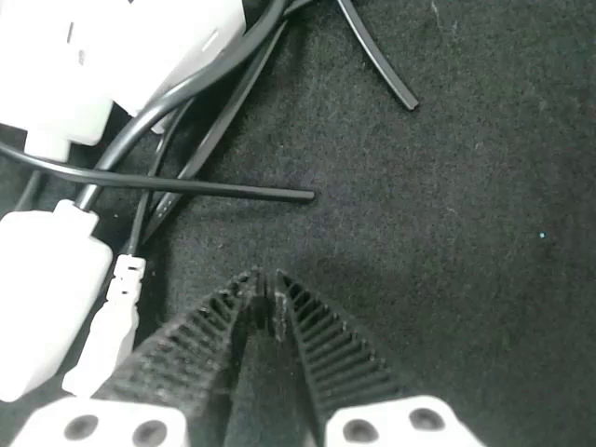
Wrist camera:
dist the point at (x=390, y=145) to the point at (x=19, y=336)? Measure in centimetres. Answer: Approximately 12.6 cm.
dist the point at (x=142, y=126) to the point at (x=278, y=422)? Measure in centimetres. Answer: Approximately 9.9 cm.
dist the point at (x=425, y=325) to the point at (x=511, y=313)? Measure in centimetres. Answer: Approximately 2.7 cm.
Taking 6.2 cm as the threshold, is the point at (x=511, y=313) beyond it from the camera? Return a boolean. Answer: true
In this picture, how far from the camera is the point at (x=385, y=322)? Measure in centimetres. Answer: 13.3 cm from the camera.
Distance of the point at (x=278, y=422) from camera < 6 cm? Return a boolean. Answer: false
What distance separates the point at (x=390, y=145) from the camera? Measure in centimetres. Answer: About 13.7 cm.
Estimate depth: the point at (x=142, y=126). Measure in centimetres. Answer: The camera is 12.5 cm from the point at (x=142, y=126).
